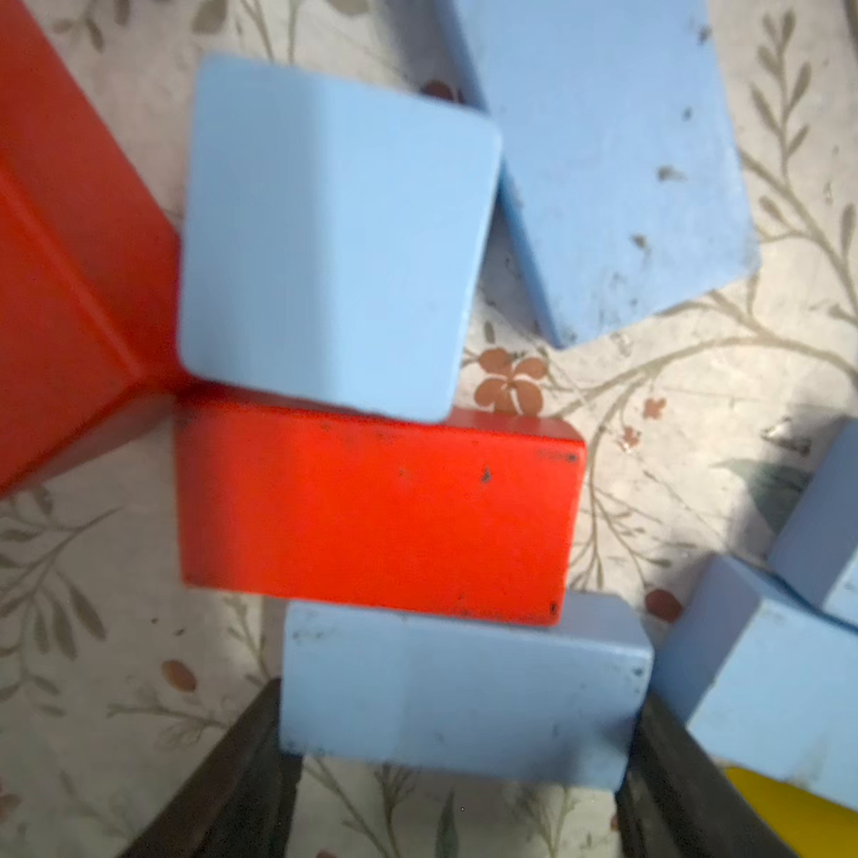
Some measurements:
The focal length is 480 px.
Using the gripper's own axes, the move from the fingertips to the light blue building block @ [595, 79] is 1.6 cm right, 9.7 cm up and 0.9 cm forward.
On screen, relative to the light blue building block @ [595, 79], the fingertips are lower.
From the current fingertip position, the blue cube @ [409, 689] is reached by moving 1.0 cm left, 1.8 cm up and 1.2 cm back.
